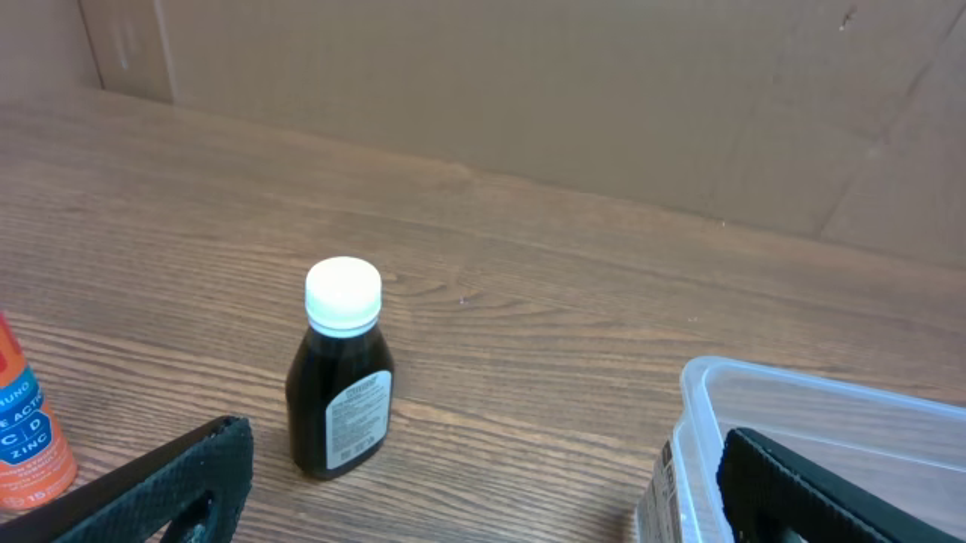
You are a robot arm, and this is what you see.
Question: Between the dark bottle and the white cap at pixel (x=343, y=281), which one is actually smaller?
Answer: the white cap

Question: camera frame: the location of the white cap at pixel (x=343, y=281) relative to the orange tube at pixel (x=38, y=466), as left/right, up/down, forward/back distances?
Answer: right 12.7 centimeters, then up 7.6 centimeters, then back 0.5 centimeters

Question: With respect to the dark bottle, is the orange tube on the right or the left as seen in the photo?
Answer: left

